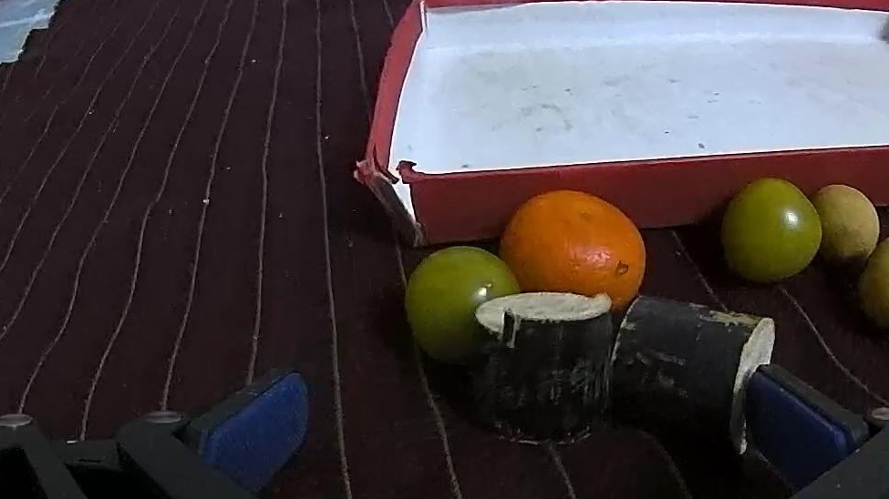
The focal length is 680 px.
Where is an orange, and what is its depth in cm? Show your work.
Pixel: (572, 242)
Endpoints: (503, 232), (645, 258)
Size in the image = √((645 - 503)² + (258 - 232)²) = 144 px
True size ≈ 4.3 cm
Distance from the camera = focal length · true size / size in the image = 680 · 4.3 / 144 = 20.3 cm
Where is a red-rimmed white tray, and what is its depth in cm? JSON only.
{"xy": [653, 98], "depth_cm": 32.5}
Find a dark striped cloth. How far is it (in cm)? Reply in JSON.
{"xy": [141, 222], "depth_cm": 24.7}
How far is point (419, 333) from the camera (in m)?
0.182
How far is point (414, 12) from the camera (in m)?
0.348
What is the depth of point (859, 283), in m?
0.200
